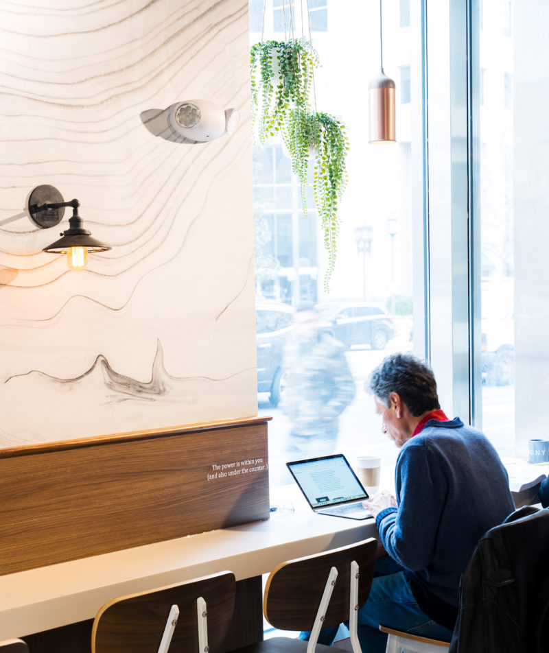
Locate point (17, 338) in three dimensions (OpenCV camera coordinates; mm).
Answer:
(-778, 36, 2207)

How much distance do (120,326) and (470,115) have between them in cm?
264

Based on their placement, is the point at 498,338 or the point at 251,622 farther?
the point at 498,338

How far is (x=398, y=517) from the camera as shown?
2287 mm

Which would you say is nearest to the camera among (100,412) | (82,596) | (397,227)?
(82,596)

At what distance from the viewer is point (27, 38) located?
7.27 feet

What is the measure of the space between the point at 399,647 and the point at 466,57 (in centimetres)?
312

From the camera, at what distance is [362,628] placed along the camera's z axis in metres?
2.91

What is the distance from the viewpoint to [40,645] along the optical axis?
2.29 metres

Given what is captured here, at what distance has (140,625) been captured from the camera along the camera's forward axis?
1780 millimetres

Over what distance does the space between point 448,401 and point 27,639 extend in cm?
264

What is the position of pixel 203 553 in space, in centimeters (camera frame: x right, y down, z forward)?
(-22, 72, 230)

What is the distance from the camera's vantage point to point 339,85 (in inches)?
147

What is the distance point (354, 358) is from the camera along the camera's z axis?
3818mm

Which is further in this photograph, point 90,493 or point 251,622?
point 251,622

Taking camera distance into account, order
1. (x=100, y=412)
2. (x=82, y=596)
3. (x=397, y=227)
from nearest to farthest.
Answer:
(x=82, y=596) → (x=100, y=412) → (x=397, y=227)

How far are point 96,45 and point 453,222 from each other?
237 centimetres

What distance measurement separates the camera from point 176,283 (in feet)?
8.28

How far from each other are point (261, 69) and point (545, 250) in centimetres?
186

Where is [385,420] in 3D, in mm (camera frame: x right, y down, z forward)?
(395, 336, 2598)

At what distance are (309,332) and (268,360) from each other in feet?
0.93

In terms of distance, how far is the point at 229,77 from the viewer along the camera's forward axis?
2633 mm
